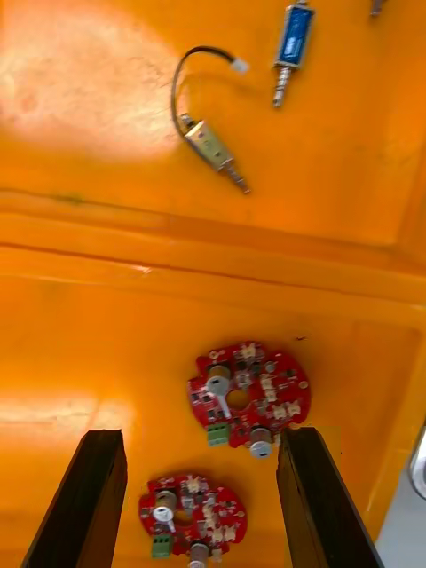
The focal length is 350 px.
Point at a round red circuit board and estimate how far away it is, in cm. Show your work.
Location: (275, 391)
Opposite edges: (193, 412), (301, 370)
Size in the image = sqrt((301 - 193)^2 + (412 - 370)^2) = 116 px
Actual size: about 9.0 cm
Depth = focal length * actual size / size in the image = 350 * 9.0 / 116 = 27.2 cm
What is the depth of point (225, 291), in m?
0.18
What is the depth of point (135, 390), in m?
0.27
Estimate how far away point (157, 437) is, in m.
0.28
